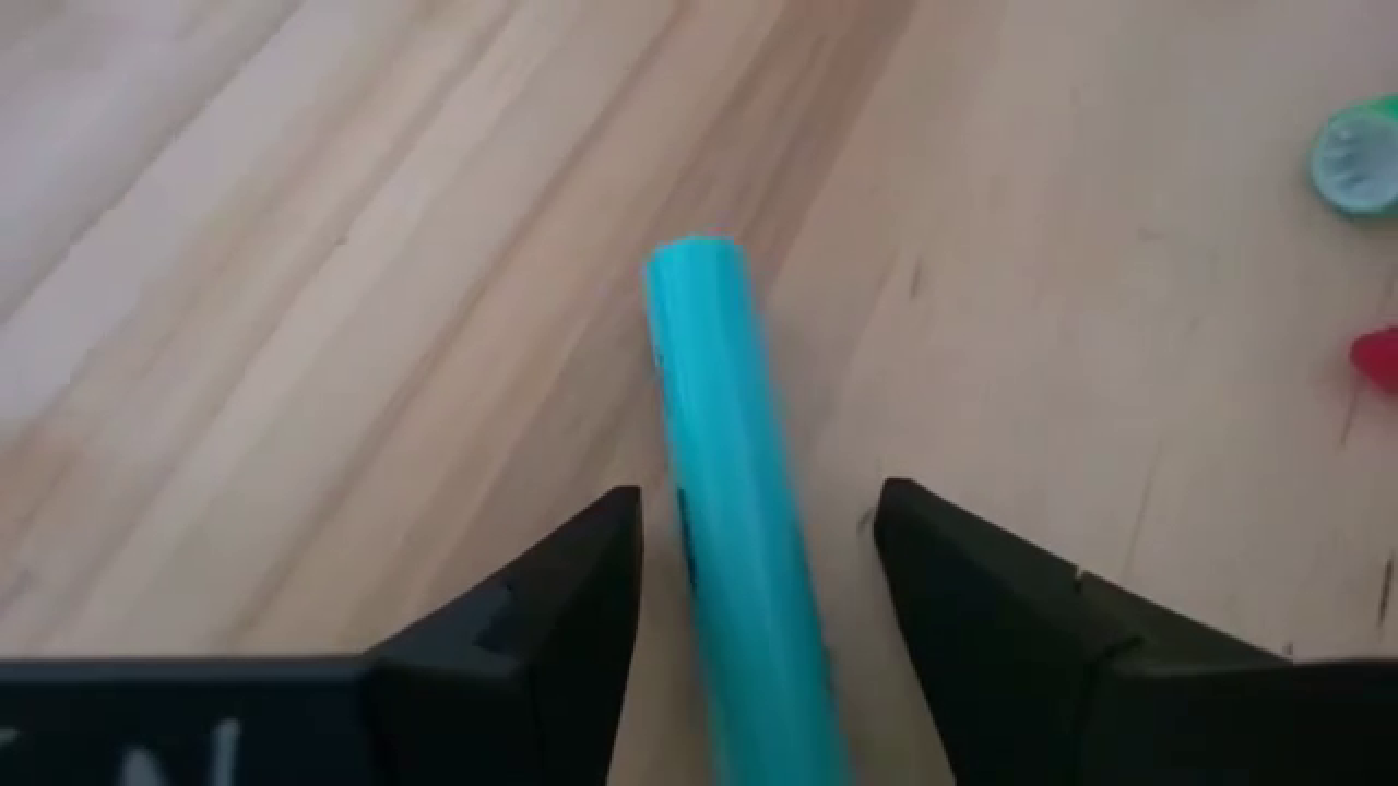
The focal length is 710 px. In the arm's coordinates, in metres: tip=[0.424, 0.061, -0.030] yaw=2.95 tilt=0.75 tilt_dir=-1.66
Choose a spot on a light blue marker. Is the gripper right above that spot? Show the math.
Light blue marker: at (732, 492)
Where the gripper would land: (770, 522)
Error right in the image ≈ -0.004 m
Error up in the image ≈ -0.006 m (measured parallel to the ground, though from here the point appears above the landing spot)
Image right, in the arm's axes = (cos(yaw), sin(yaw)) = (cos(2.95), sin(2.95)) = (-0.982, 0.190)
Image up, in the arm's axes = (-sin(yaw), cos(yaw)) = (-0.190, -0.982)
Move = error right * image right + error up * image up = -0.004 * (-0.982, 0.190) + (-0.006) * (-0.190, -0.982) = (0.005, 0.005) m
New position = tip + move = (0.424, 0.061) + (0.005, 0.005) = (0.429, 0.066) m
Distance to move = sqrt(0.005^2 + 0.005^2) = 0.007 m
Lined up (within 0.02 m)? 0.007 < 0.02, so yes
